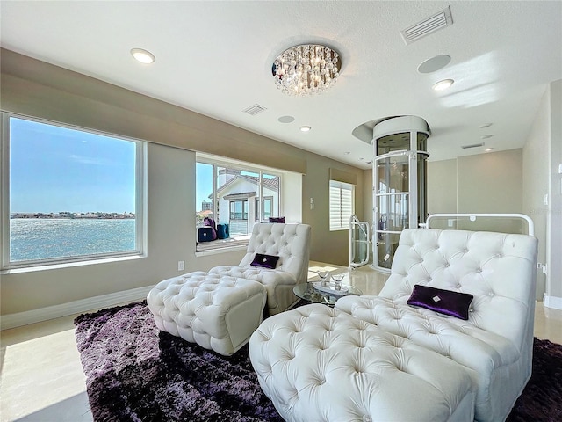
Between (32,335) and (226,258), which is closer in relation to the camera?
(32,335)

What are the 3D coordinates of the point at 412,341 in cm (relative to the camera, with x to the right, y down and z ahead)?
(62, 62, 114)

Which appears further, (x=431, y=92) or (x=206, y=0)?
(x=431, y=92)

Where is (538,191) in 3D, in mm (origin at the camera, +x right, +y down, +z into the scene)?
(3573, -274, 3344)

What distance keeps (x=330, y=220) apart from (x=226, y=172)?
300 cm

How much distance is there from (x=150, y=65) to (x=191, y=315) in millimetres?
2279

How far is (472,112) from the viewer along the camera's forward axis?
131 inches

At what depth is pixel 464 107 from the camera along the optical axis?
124 inches

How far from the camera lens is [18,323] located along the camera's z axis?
2.17 meters

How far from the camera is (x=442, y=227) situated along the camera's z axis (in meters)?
4.92

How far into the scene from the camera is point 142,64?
89.8 inches

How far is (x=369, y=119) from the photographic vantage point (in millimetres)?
3506

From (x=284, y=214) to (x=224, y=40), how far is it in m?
3.75

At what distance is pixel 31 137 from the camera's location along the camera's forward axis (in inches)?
92.2

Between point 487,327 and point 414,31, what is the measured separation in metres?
2.05

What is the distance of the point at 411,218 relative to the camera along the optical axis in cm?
400

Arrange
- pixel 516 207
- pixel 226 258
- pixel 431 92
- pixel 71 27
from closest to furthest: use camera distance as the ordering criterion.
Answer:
pixel 71 27 < pixel 431 92 < pixel 226 258 < pixel 516 207

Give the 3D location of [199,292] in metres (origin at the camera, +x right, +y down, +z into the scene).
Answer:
(-0.62, 0.62, 1.84)

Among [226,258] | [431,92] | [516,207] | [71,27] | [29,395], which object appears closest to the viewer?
[29,395]

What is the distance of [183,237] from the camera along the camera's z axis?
131 inches

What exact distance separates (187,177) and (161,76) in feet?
4.11

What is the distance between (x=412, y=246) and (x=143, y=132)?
3.07 meters
